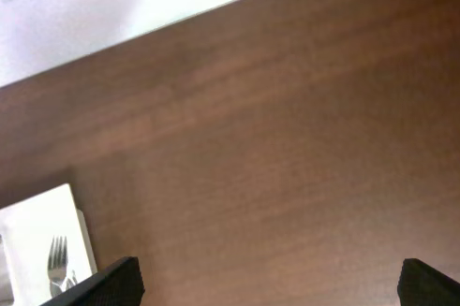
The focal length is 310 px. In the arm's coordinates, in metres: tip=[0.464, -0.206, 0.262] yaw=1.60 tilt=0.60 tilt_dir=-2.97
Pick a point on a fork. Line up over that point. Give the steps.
Fork: pixel (58, 250)
Spot straight below the gripper: (290, 228)
Gap right in the picture: about -0.273 m
Gap up in the picture: about -0.029 m
Picture right, in the arm's axes = (cos(yaw), sin(yaw)) = (cos(1.60), sin(1.60)) = (-0.029, 1.000)
Picture up, in the arm's axes = (-sin(yaw), cos(yaw)) = (-1.000, -0.029)
Move = gap right * picture right + gap up * picture up = -0.273 * (-0.029, 1.000) + (-0.029) * (-1.000, -0.029) = (0.037, -0.272) m
New position = tip + move = (0.464, -0.206) + (0.037, -0.272) = (0.501, -0.478) m
Length of the move = sqrt(0.037^2 + (-0.272)^2) = 0.275 m
Already lined up (within 0.02 m)? 0.275 >= 0.02, so no
